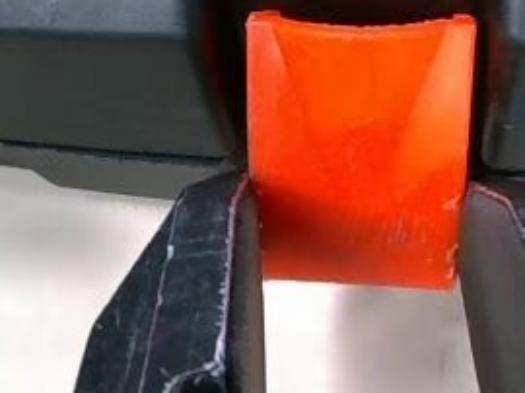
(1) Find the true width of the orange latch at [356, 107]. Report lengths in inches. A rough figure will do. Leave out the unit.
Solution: 1
